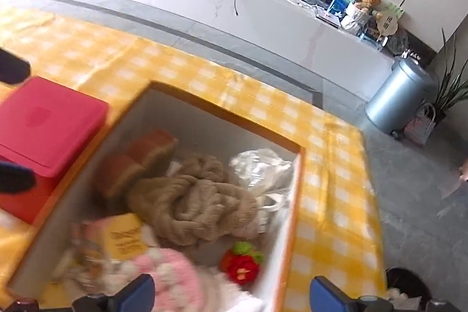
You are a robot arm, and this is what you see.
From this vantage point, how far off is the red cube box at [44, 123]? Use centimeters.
27.8
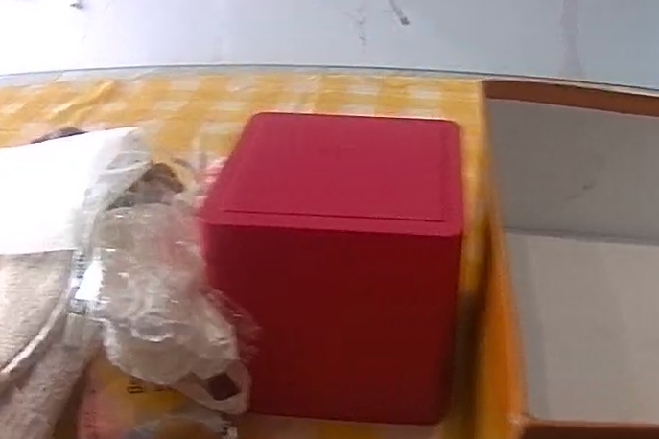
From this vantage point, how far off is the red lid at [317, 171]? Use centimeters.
34.2
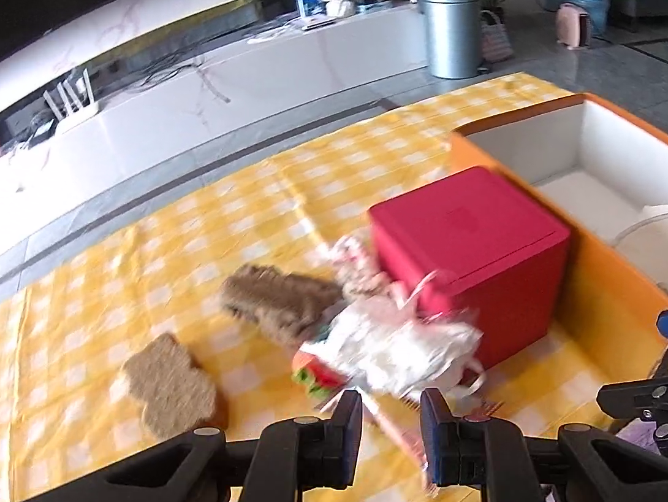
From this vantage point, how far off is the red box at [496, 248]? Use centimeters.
31.8
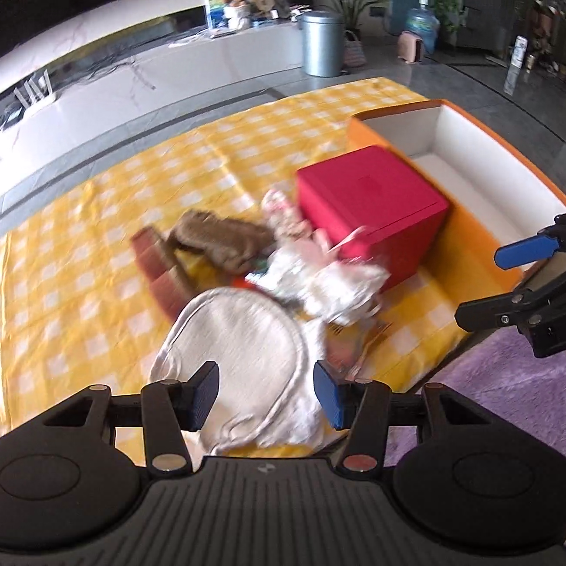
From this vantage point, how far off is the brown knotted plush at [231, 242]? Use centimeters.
31.3
